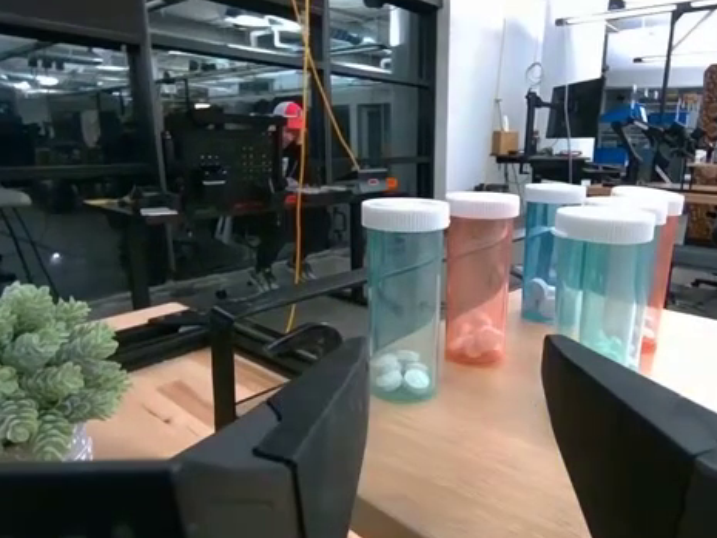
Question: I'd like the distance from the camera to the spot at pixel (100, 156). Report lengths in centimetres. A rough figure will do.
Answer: 352 centimetres

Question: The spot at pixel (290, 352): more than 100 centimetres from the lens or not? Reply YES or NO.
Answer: NO

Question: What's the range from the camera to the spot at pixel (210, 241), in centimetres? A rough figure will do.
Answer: 359 centimetres

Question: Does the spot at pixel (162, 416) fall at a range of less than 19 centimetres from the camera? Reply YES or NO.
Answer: NO

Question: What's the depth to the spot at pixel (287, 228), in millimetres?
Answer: 2861 millimetres

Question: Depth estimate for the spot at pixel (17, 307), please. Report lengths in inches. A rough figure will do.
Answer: 12 inches

